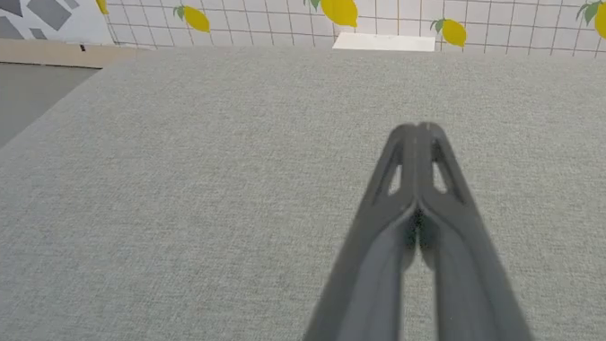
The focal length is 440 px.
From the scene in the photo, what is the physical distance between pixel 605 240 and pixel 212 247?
0.749 feet

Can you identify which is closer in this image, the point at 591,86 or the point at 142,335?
the point at 142,335

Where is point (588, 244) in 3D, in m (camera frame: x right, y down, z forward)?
(0.161, 0.045, 0.228)

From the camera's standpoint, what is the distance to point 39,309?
0.274 m

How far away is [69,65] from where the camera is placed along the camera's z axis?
1.254 metres

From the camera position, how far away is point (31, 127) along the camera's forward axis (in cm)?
43.0

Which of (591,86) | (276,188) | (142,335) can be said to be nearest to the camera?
(142,335)

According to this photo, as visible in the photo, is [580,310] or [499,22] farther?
[499,22]

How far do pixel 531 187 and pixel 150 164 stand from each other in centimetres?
26.7

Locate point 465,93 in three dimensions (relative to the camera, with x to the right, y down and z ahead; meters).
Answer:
(0.139, -0.065, 0.356)

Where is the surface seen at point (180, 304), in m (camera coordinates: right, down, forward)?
(-0.061, 0.069, 0.257)

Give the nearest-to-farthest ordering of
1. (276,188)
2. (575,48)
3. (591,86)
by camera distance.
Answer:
(276,188) < (591,86) < (575,48)

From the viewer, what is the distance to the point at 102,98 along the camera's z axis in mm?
441

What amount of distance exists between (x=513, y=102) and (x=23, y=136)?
16.34 inches

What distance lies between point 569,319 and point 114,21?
1.153m

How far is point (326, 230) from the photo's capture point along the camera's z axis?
0.888 feet

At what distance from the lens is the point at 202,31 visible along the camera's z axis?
106.2cm

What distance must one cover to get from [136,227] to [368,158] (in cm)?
15.1

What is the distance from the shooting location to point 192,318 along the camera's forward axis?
0.250m

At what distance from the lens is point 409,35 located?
921mm

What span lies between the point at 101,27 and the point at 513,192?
1.124m

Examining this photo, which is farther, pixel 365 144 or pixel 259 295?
pixel 365 144

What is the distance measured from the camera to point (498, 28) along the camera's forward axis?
2.789ft
